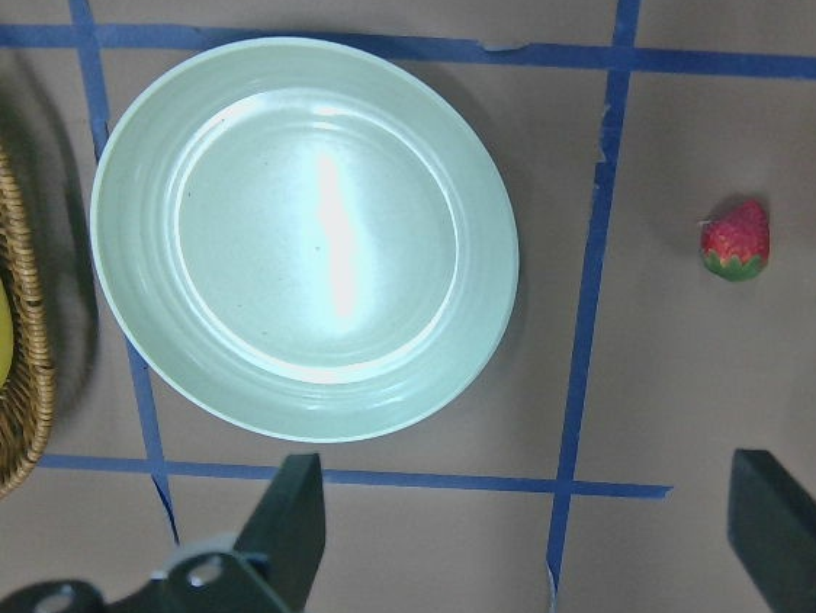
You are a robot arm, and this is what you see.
Please work out how wide the plate is. No need to be exact. Say it as you would aloud. Answer: Eight inches
